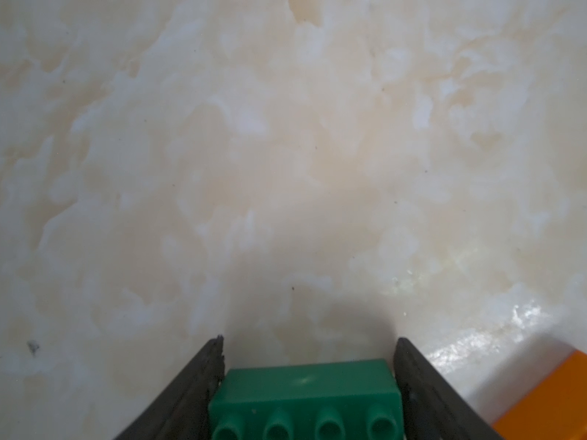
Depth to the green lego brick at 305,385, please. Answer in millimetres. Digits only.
83
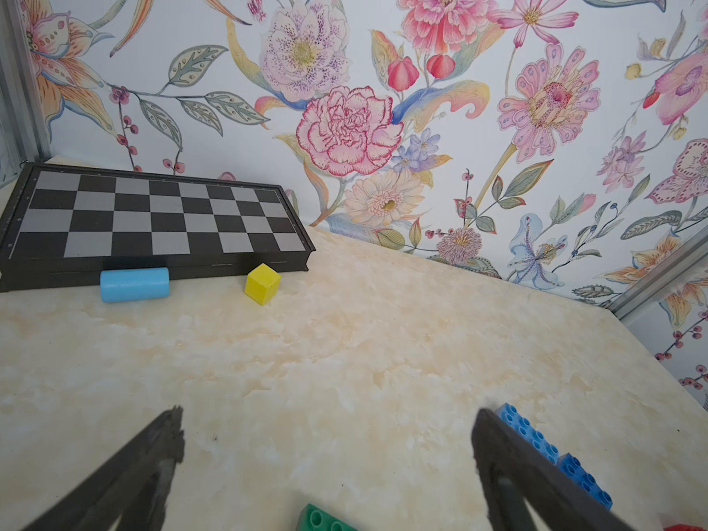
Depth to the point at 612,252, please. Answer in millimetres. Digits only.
674
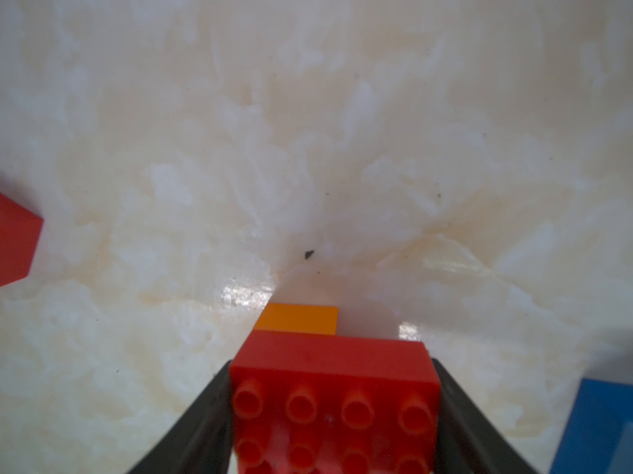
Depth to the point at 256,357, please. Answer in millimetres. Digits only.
82
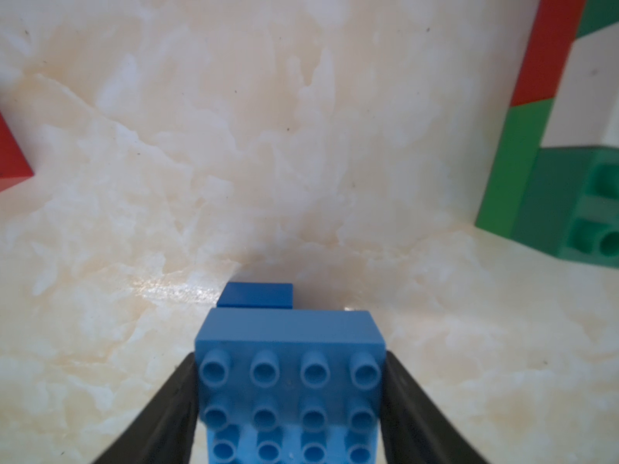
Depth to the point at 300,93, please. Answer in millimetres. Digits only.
106
